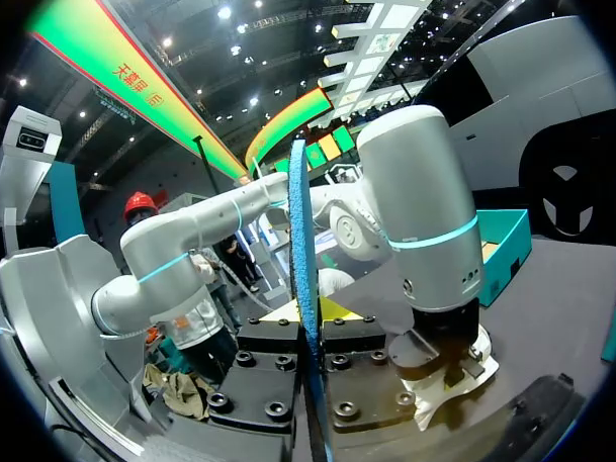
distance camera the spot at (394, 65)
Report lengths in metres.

5.547 metres

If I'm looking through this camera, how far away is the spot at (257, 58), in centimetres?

434.4 centimetres

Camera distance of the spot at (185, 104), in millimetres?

4545 millimetres

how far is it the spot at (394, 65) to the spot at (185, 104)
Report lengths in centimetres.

712.2 centimetres

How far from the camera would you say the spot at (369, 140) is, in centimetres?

16.5 centimetres

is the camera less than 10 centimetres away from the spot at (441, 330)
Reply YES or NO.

NO

